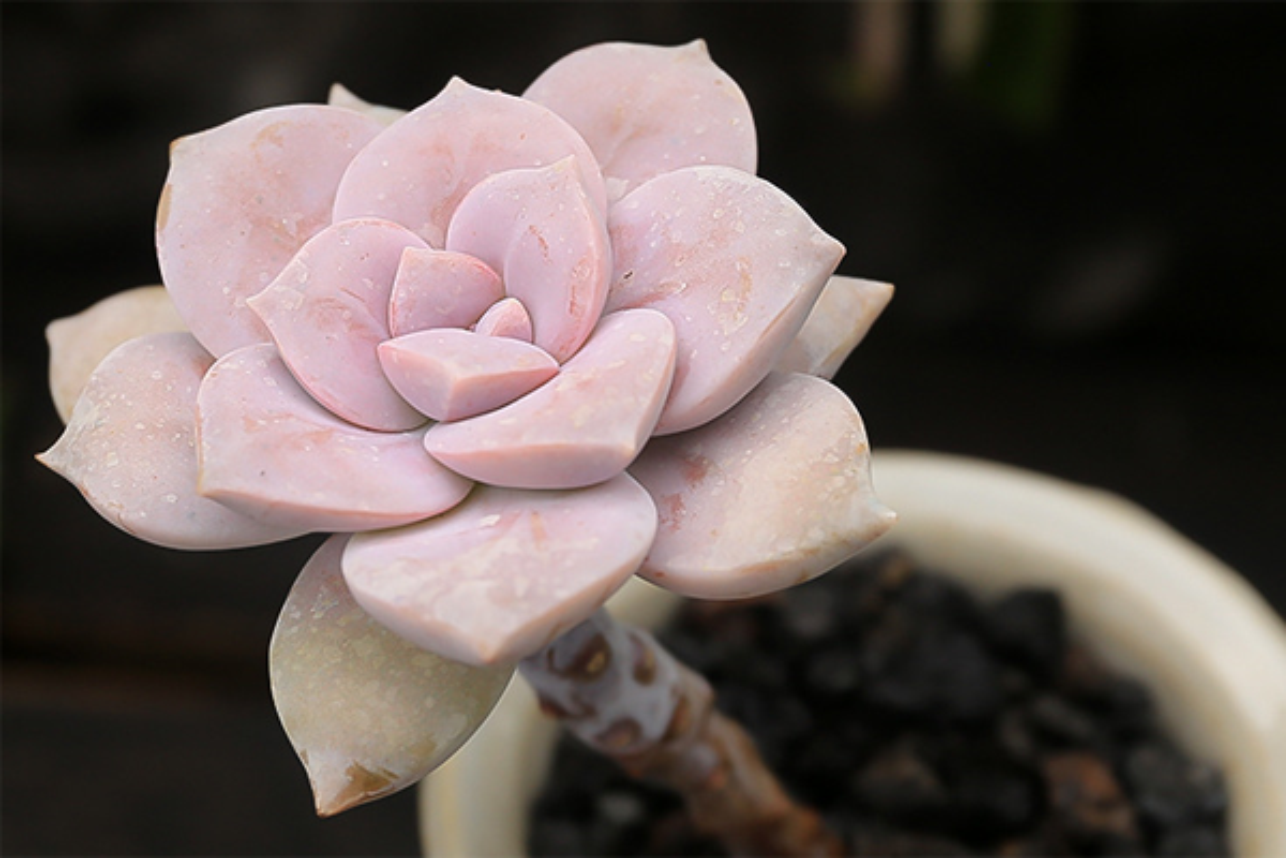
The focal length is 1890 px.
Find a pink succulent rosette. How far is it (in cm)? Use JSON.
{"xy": [479, 372], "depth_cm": 17.9}
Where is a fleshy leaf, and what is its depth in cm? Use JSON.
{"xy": [502, 567], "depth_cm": 17.0}
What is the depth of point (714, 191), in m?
0.187
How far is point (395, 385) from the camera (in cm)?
18.7
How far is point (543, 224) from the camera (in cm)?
18.7
